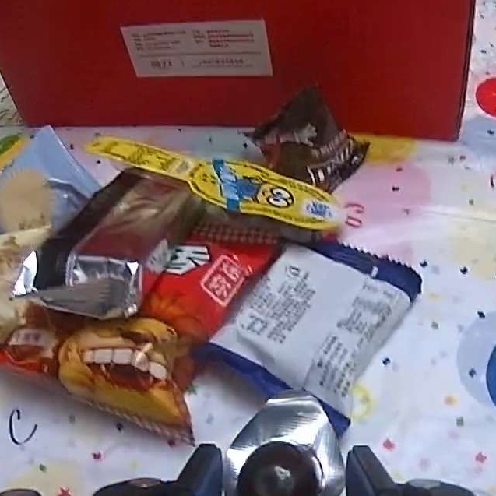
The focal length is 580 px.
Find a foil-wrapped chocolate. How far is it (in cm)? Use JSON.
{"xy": [101, 265], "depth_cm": 19.9}
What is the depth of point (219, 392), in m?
0.228
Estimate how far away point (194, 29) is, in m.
0.267
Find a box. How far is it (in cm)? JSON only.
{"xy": [188, 1], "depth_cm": 25.3}
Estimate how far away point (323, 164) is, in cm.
27.1
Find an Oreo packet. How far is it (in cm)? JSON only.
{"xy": [318, 318], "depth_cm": 22.4}
